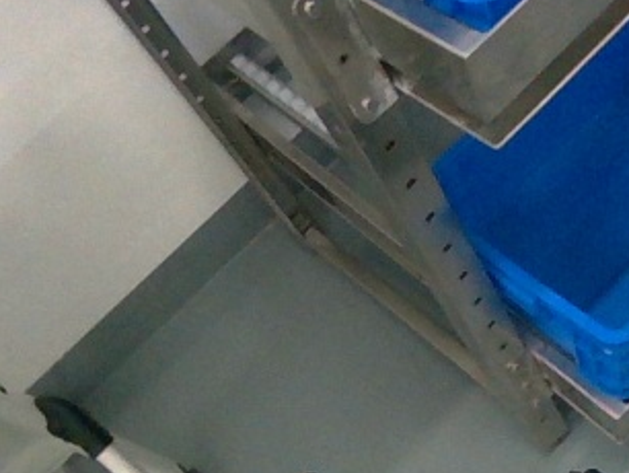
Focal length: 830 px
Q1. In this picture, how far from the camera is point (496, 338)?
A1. It's about 91.2 cm away.

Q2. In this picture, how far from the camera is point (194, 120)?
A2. It's about 148.2 cm away.

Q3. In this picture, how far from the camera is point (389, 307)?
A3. It's about 132.0 cm away.

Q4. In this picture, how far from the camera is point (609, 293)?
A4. It's about 96.7 cm away.

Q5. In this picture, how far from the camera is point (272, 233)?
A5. It's about 164.8 cm away.

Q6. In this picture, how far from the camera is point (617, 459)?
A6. It's about 106.8 cm away.

